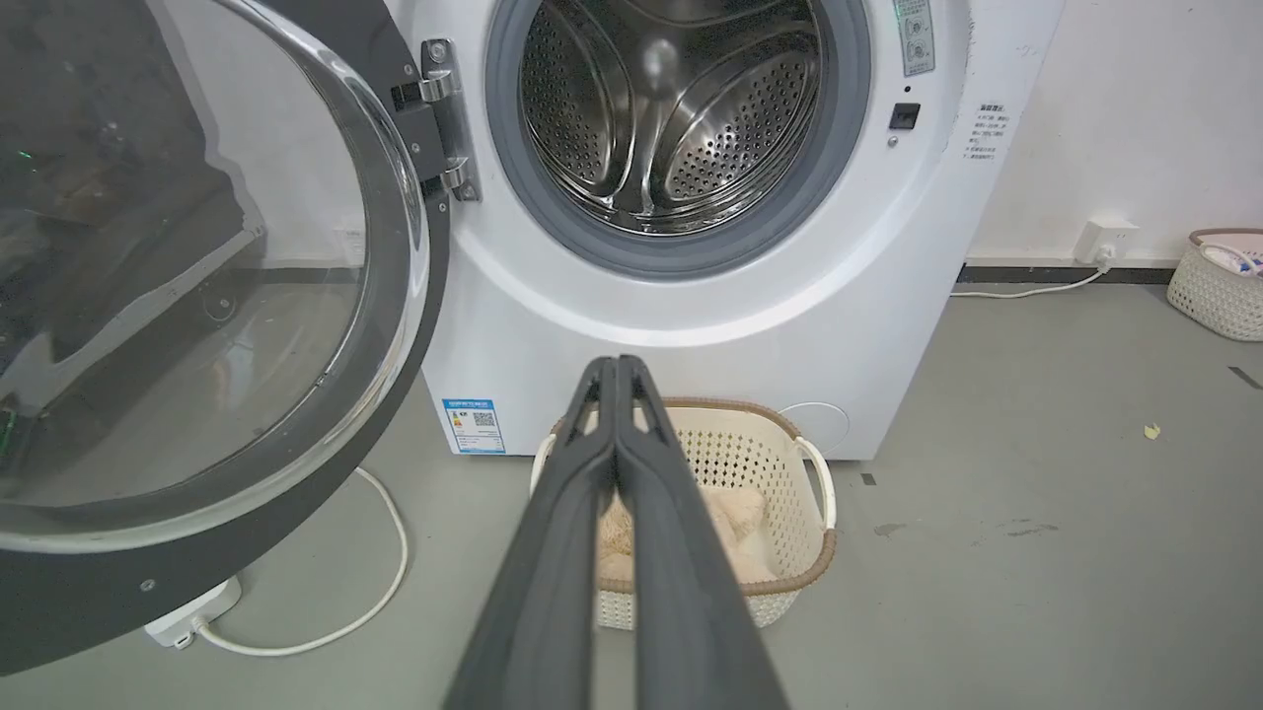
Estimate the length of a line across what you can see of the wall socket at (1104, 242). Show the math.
True size ≈ 10.4 cm
Edges: (1094, 263), (1117, 218)
Apparent size = sqrt((1117 - 1094)^2 + (263 - 218)^2) = 51 px
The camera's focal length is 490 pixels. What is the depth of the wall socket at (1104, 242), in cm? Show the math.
Distance from the camera = focal length * true size / apparent size = 490 * 10.4 / 51 = 99.9 cm
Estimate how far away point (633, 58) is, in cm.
72.1
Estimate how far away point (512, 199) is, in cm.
48.7
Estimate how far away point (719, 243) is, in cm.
51.5
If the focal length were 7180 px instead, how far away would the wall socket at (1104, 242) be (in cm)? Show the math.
Distance from the camera = focal length * true size / apparent size = 7180 * 10.4 / 51 = 1464.2 cm
